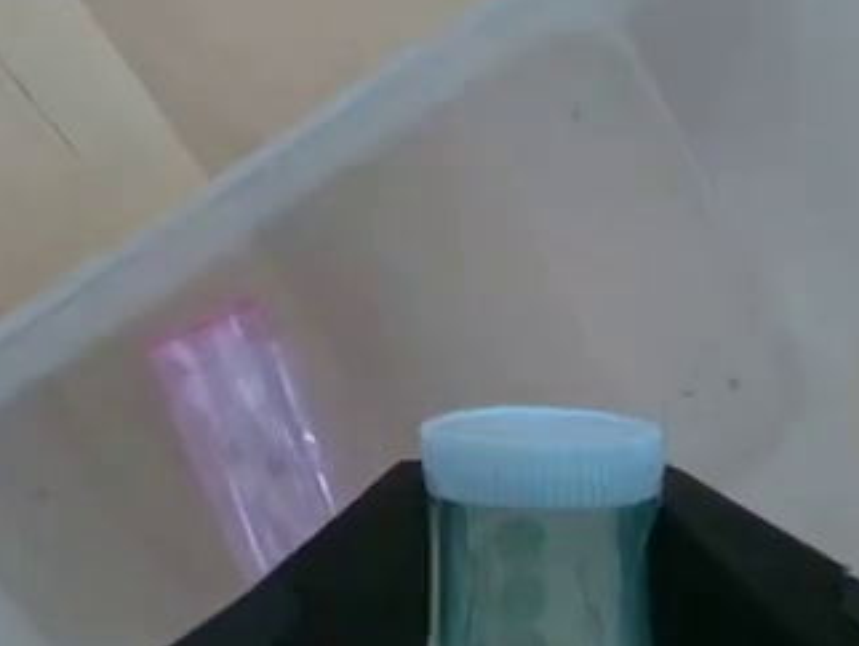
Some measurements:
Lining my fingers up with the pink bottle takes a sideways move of 5.4 centimeters left.
